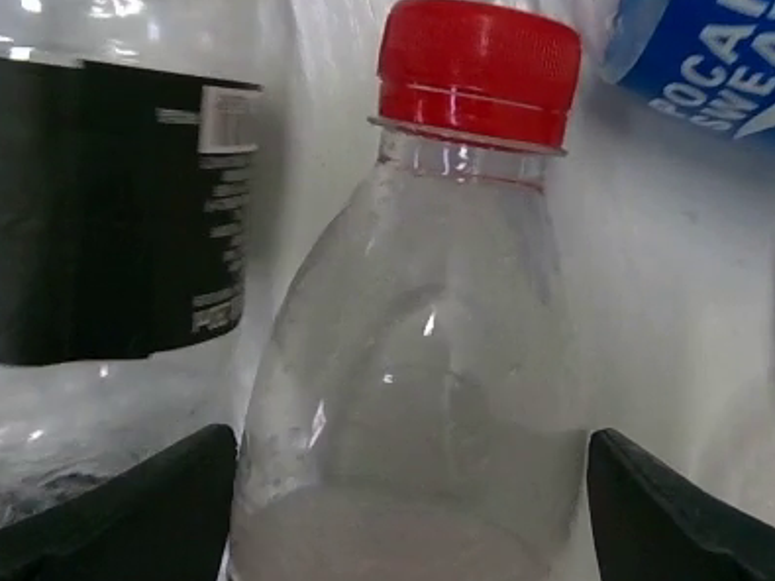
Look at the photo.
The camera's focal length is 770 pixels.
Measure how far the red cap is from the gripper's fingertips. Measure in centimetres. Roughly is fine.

about 7 centimeters

